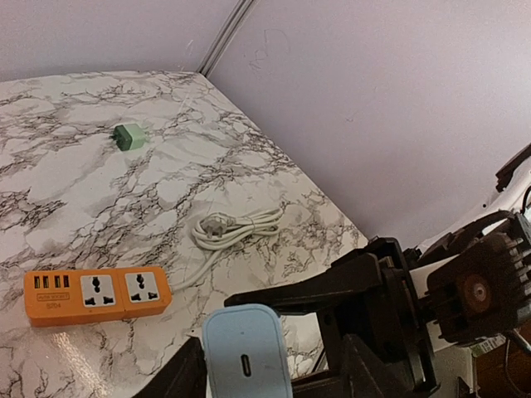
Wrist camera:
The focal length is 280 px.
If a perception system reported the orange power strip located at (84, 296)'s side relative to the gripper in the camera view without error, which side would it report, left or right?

Left

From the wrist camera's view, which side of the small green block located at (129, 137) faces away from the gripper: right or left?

Left

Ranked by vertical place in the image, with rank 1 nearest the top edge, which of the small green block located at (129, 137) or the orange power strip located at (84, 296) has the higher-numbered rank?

The orange power strip

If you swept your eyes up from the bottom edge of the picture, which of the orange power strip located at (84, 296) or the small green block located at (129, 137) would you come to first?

The orange power strip

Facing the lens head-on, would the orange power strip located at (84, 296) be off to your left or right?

Right

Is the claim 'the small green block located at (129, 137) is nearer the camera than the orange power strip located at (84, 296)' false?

Yes

